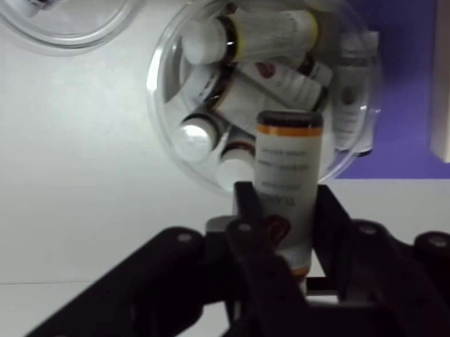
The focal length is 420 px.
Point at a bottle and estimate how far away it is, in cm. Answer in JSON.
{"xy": [244, 35], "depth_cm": 20.9}
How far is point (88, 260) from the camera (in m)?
0.347
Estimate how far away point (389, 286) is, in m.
0.094
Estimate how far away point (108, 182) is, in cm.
31.7
